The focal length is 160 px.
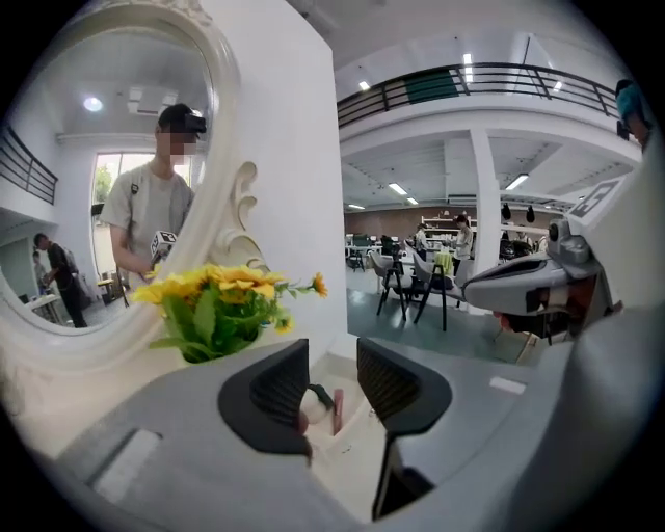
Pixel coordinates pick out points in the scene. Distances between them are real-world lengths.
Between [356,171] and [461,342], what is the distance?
12.726ft

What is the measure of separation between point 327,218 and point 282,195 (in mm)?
192

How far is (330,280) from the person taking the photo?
0.524 m

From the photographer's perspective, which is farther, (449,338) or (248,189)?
(449,338)

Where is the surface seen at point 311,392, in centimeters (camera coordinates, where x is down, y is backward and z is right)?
(19.7, -20.1, -3.0)

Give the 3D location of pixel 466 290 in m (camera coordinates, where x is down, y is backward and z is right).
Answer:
(0.027, -0.130, 0.138)

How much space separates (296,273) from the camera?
38.2 centimetres

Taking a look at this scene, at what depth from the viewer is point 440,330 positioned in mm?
1411

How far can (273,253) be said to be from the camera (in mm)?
315

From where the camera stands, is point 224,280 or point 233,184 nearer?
point 224,280

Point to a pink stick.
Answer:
(338, 413)

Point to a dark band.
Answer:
(323,396)

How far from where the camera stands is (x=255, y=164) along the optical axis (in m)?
0.233

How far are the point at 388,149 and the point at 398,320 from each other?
2607mm

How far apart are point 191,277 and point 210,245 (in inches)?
4.21

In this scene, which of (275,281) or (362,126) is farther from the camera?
(362,126)

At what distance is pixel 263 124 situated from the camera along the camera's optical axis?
9.81 inches

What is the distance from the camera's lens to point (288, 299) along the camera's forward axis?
36.1 cm

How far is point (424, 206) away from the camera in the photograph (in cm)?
447.5
